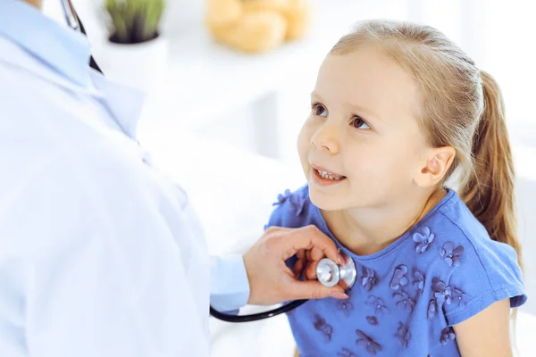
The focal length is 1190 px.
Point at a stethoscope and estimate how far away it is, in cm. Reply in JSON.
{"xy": [322, 276], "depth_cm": 120.5}
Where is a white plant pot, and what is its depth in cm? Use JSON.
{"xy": [135, 62], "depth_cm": 187.0}
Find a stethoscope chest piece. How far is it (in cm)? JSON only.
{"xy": [337, 273], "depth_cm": 119.8}
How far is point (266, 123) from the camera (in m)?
2.061
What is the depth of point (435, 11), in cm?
226.1
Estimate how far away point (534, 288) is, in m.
1.427
